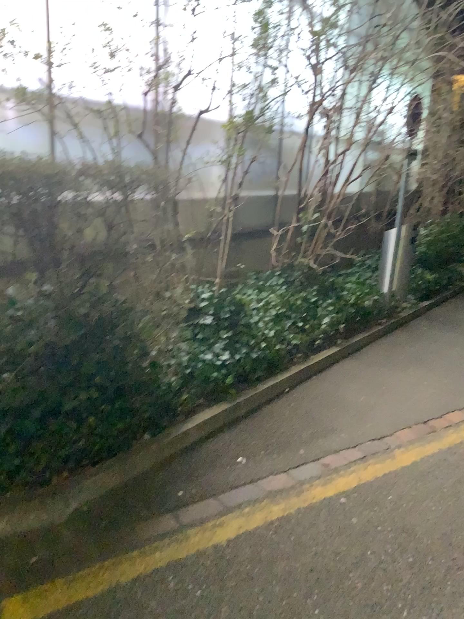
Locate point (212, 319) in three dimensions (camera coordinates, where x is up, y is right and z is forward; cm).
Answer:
(-12, -13, 364)

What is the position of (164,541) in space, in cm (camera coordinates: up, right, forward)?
(-99, -28, 212)

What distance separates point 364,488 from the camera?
2604 mm

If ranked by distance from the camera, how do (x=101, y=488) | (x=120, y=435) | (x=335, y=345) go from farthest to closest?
(x=335, y=345), (x=120, y=435), (x=101, y=488)

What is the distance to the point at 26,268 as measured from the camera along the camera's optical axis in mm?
2057

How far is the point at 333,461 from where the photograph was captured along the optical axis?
111 inches

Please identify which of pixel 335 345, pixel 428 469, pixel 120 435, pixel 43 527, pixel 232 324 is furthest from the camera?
pixel 335 345

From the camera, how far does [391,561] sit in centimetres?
211

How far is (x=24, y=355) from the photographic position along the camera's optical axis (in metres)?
2.15

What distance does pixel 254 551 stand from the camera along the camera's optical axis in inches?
83.2

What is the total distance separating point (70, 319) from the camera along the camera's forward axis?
2.20 meters

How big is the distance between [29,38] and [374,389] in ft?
10.4

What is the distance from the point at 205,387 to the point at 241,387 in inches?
12.9

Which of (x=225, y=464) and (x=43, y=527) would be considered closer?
(x=43, y=527)

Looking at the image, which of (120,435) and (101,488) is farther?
(120,435)

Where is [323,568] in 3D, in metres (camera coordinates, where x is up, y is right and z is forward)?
(-1.05, 0.37, 2.04)

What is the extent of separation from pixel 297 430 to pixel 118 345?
50.0 inches

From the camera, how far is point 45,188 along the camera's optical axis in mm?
2018

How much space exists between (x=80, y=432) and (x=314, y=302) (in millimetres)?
2736

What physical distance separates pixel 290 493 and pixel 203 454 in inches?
20.4

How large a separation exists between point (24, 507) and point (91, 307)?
90cm

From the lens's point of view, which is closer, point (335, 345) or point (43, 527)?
point (43, 527)

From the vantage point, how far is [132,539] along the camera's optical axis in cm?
213
